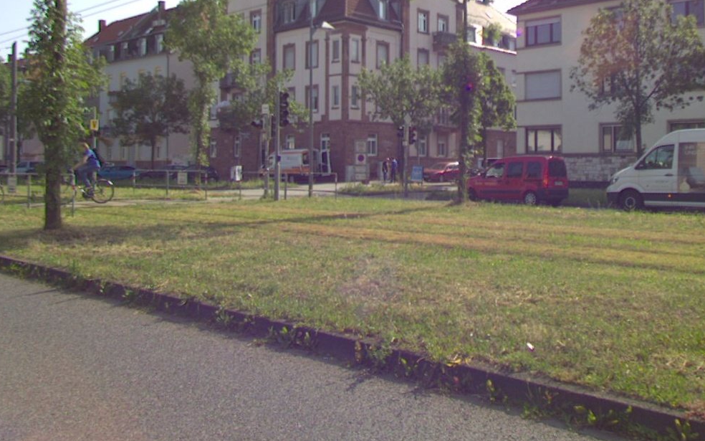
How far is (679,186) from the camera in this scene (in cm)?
2019

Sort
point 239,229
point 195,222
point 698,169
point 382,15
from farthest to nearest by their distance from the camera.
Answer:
1. point 382,15
2. point 698,169
3. point 195,222
4. point 239,229

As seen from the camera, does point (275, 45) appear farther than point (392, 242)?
Yes

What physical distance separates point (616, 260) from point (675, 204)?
12981mm

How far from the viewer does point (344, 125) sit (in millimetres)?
52611

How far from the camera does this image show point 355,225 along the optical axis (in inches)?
582

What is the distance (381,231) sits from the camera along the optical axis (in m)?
13.4

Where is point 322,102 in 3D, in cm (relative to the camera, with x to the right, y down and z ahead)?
(-226, -868, 5418)

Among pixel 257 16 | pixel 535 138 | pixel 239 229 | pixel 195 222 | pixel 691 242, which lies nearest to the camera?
pixel 691 242

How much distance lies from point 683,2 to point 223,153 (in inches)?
1593

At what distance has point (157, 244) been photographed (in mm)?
11058

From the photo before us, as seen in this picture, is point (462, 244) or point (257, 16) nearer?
point (462, 244)

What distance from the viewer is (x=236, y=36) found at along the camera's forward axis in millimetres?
27468

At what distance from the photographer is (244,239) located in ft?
39.1

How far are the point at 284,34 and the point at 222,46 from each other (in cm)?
3038

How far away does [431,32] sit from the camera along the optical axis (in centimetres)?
5899

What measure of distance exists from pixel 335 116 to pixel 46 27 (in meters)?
42.1

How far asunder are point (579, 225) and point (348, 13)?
41598 millimetres

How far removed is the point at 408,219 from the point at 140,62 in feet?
207

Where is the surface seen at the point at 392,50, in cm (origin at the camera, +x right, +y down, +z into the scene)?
(317, -1317, 5596)

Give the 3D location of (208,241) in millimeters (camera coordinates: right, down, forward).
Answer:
(-2269, 304, 11659)

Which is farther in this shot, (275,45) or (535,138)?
(275,45)

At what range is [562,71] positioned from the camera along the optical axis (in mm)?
39585
